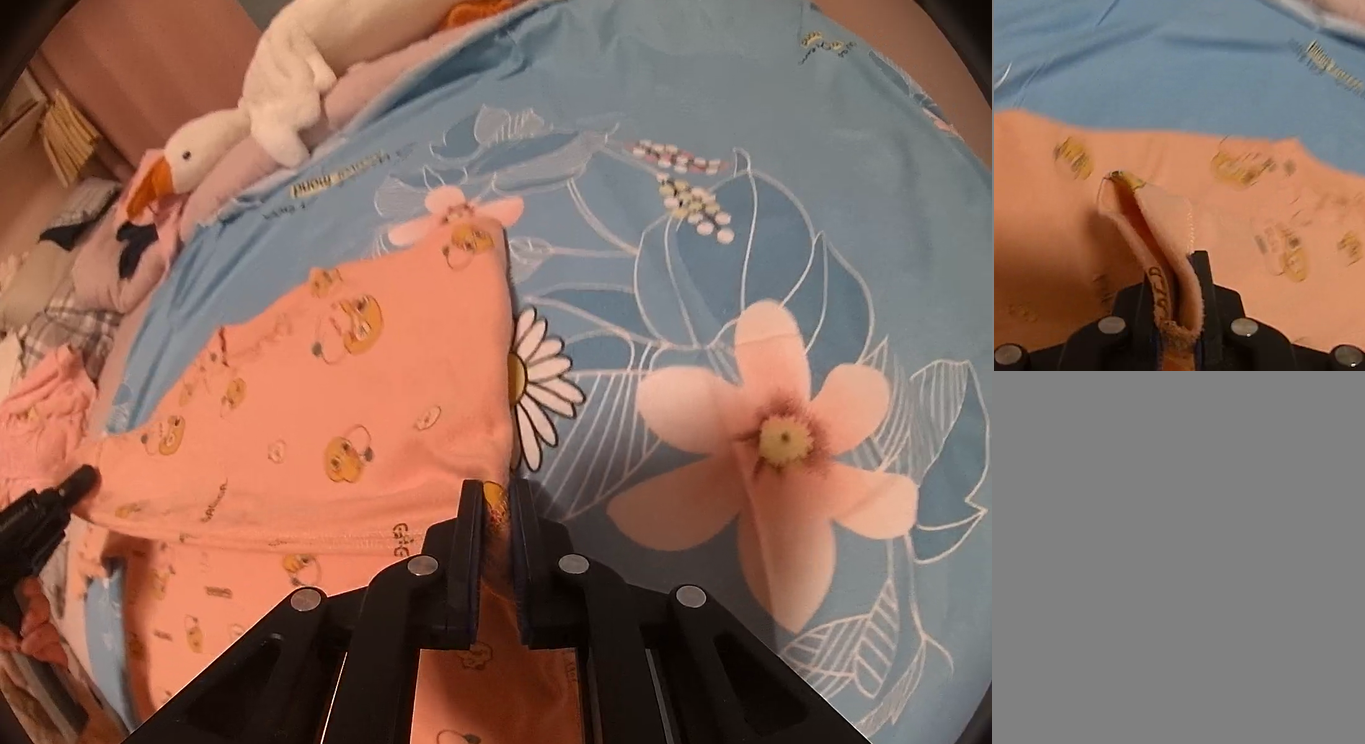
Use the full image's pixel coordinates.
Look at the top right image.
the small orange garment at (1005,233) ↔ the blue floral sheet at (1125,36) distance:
6.9 inches.
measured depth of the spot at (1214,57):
10.9 inches.
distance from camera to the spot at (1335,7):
16.2 inches.
